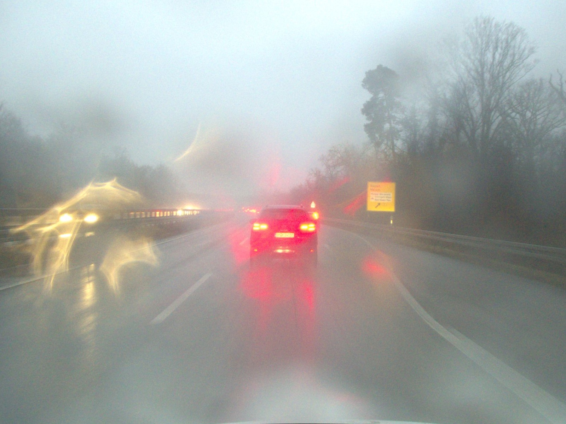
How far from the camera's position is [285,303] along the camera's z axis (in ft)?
45.8

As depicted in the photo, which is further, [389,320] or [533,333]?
[389,320]

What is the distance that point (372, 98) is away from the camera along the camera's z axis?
44.3 m

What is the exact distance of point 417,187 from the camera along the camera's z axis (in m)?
44.5

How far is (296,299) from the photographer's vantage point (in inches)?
551

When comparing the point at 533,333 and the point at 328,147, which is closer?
the point at 533,333

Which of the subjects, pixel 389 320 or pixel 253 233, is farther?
pixel 389 320

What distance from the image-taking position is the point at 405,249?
146ft

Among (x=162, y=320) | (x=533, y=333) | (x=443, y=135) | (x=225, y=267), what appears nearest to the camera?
(x=533, y=333)

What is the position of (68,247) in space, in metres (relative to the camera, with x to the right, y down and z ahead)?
(-6.40, 1.01, 17.28)

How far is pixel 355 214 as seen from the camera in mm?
45216

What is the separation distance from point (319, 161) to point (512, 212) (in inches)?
720

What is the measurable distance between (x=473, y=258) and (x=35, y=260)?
13.0m

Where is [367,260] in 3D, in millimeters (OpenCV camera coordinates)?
(6719, 3666, 45075)

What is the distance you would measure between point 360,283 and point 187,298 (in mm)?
36135

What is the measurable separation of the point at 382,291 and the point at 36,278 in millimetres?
35414

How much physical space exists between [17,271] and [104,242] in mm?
7896

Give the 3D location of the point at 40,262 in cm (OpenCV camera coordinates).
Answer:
(-622, 124, 1496)

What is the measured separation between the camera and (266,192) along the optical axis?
1399 centimetres

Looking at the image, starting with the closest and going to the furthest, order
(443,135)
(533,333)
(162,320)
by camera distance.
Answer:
(533,333) < (162,320) < (443,135)

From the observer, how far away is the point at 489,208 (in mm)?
30169

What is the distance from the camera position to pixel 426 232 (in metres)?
44.4

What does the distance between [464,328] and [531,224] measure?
26683 millimetres
